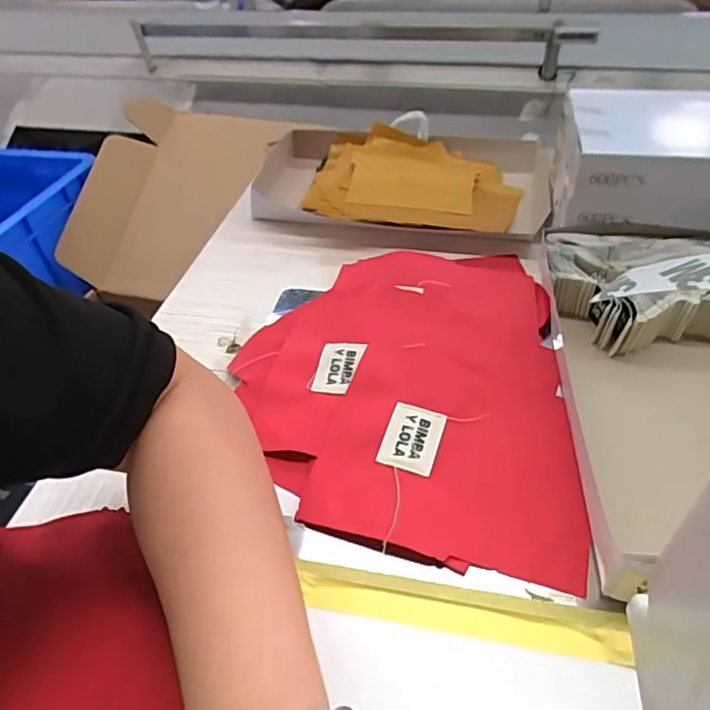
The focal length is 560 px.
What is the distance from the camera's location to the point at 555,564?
30.6 cm

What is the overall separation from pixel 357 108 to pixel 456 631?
0.991 m

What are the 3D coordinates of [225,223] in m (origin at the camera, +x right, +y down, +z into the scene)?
(-0.140, -0.143, 0.604)

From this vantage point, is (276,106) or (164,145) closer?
(164,145)

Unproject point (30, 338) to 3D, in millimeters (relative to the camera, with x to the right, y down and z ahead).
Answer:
(-133, -7, 228)

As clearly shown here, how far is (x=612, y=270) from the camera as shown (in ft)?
1.500

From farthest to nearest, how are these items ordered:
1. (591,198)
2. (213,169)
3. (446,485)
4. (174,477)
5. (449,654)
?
(213,169) > (591,198) > (446,485) > (449,654) > (174,477)

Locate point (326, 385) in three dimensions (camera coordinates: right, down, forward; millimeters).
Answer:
(-21, 22, 397)

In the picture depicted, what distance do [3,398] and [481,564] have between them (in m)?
0.247

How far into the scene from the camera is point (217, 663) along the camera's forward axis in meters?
0.202

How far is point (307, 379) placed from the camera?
15.87 inches

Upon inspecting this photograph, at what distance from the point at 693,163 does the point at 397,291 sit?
256 mm

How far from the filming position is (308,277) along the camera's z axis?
54.1 cm

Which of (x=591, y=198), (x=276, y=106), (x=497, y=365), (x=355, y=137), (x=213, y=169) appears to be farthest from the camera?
(x=276, y=106)

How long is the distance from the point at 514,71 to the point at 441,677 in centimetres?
112.8

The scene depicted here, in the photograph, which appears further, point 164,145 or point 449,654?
point 164,145

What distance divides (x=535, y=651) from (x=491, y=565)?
4.6 centimetres

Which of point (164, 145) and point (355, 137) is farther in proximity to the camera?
point (164, 145)

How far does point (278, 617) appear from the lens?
8.58 inches

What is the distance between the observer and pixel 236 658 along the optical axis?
20.3 centimetres

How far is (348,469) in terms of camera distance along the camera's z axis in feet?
1.150

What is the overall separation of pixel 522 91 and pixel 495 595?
111.7 centimetres

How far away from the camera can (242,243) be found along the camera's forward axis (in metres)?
0.589
